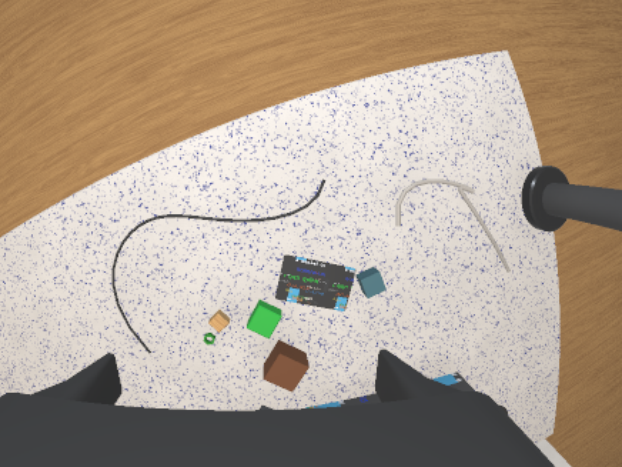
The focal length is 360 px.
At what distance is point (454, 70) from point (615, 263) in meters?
1.81

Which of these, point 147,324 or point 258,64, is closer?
point 147,324

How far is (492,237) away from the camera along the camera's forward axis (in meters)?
0.43

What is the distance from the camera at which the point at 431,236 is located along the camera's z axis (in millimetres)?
422

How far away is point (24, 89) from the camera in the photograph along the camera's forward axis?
3.284ft

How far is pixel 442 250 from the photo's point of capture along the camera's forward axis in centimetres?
42.6

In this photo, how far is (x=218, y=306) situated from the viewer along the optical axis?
403 millimetres

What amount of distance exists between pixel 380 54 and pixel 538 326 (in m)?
1.04

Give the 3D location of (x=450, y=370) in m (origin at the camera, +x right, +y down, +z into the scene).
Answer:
(0.200, 0.188, 0.455)

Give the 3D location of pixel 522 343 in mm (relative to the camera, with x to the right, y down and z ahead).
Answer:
(329, 158, 466)

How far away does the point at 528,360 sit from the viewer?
1.554ft

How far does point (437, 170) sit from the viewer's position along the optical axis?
16.19 inches

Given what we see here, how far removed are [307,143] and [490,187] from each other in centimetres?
24.0

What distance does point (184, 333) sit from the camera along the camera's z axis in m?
0.40

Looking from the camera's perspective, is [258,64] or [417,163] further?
[258,64]

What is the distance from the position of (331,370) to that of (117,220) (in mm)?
321

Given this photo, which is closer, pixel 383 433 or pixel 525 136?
pixel 383 433
